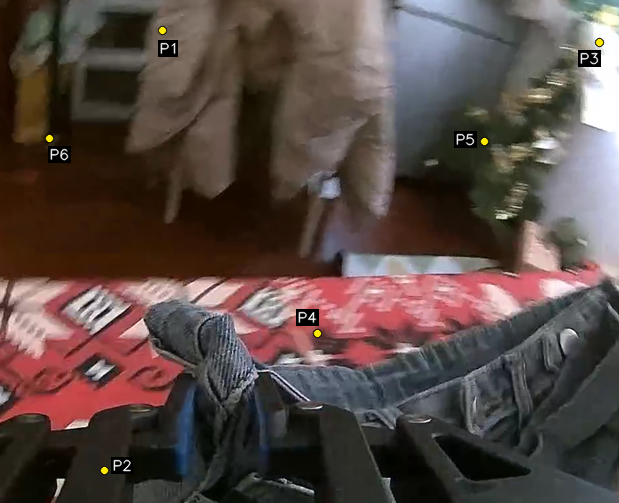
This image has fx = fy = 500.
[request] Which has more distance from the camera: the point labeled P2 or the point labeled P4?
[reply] the point labeled P4
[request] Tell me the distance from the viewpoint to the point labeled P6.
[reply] 130.0 centimeters
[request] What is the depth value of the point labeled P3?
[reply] 119.9 centimeters
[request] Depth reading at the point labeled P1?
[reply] 84.7 centimeters
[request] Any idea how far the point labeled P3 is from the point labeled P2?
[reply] 160.0 centimeters
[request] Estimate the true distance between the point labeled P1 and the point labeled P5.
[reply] 107.2 centimeters
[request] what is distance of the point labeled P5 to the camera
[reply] 150.8 centimeters
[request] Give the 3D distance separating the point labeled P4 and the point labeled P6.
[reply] 127.2 centimeters
